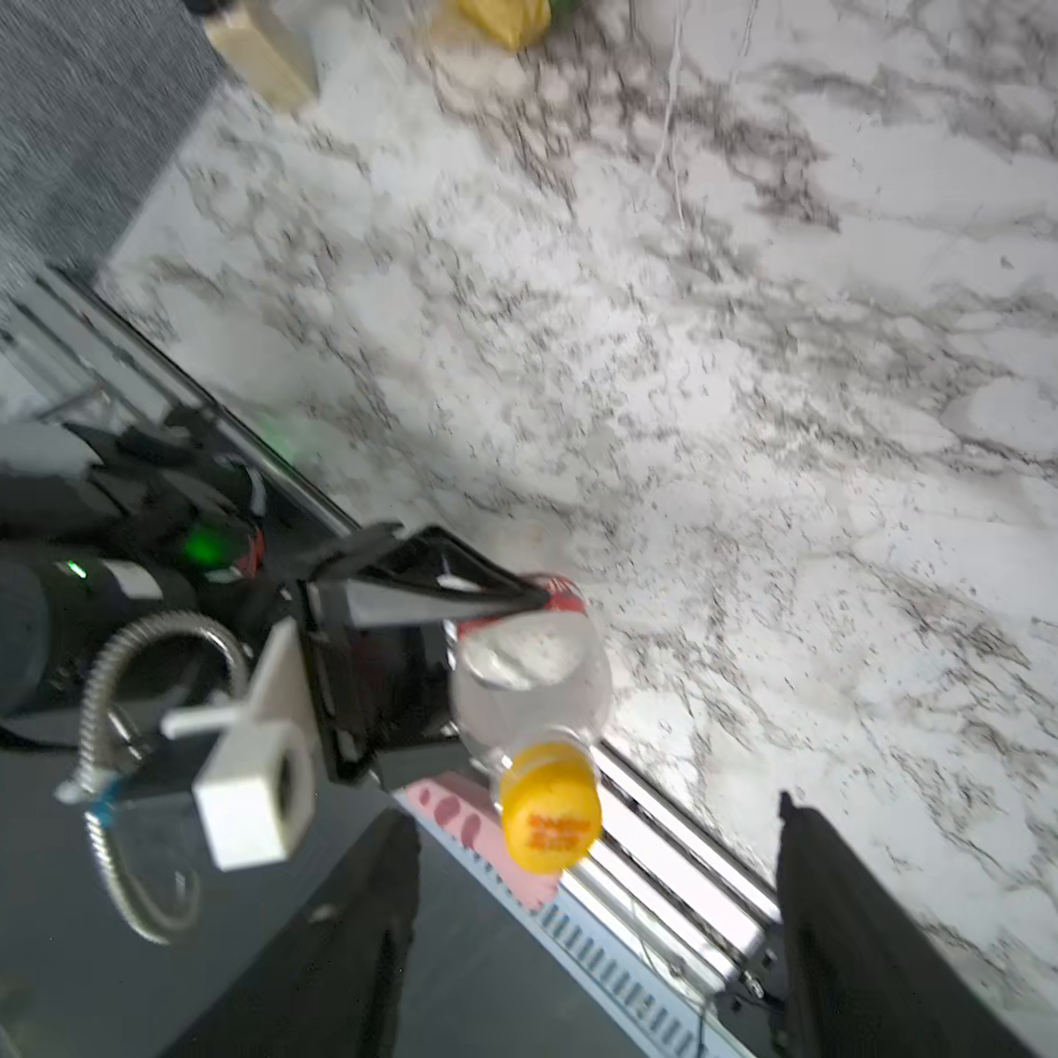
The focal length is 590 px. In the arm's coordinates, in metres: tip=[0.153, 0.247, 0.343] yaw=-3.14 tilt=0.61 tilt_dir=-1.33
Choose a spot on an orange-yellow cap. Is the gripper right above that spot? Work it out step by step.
Orange-yellow cap: at (549, 791)
Going straight down, the gripper lands at: (687, 655)
Error right in the image ~ -0.034 m
Error up in the image ~ -0.019 m
Image right, in the arm's axes = (cos(yaw), sin(yaw)) = (cos(-3.14), sin(-3.14)) = (-1.000, -0.002)
Image up, in the arm's axes = (-sin(yaw), cos(yaw)) = (0.002, -1.000)
Move = error right * image right + error up * image up = -0.034 * (-1.000, -0.002) + (-0.019) * (0.002, -1.000) = (0.034, 0.019) m
New position = tip + move = (0.153, 0.247) + (0.034, 0.019) = (0.187, 0.266) m
Length of the move = sqrt(0.034**2 + 0.019**2) = 0.039 m
Lined up (within 0.02 m)? 0.039 >= 0.02, so no
